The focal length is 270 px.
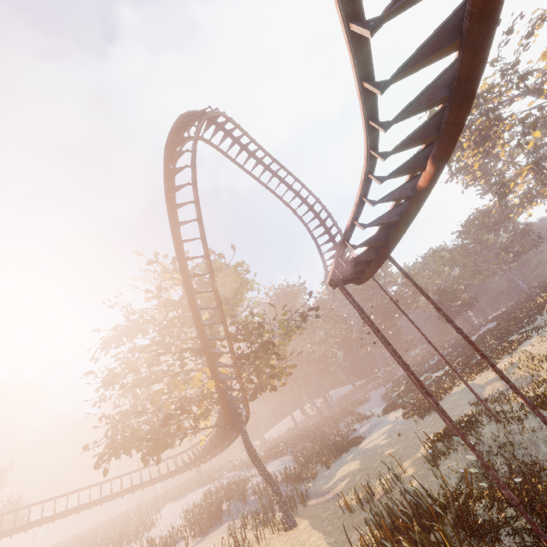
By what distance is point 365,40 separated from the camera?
3.51 metres

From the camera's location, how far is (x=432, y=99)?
4.30 meters

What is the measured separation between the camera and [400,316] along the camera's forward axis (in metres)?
63.9

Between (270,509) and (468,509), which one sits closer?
(468,509)

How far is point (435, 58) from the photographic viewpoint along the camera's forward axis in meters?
3.59

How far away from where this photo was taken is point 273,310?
2707 inches

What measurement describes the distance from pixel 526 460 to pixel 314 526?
1114 cm

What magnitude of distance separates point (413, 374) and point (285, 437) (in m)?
64.8

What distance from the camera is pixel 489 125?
2978 cm

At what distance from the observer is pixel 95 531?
3906 cm

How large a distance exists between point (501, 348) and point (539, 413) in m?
21.8

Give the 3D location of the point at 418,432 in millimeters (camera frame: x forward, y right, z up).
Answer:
(19578, 10370, -11349)

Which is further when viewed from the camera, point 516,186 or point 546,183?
point 516,186

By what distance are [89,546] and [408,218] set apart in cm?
4637

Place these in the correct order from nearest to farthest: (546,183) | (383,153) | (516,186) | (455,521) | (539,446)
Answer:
1. (383,153)
2. (455,521)
3. (539,446)
4. (546,183)
5. (516,186)

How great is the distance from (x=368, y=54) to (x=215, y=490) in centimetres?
4055

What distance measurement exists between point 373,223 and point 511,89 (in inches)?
1467

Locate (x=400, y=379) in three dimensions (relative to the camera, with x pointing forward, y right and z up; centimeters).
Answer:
(4844, 2248, -1885)

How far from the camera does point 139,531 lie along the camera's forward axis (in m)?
28.6

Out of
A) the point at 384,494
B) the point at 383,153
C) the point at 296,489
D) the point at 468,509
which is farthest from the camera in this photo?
the point at 296,489

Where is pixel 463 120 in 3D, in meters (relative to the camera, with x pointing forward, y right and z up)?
(4.56, 3.17, 2.55)

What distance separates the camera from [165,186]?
44.2 feet

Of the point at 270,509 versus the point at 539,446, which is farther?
the point at 270,509
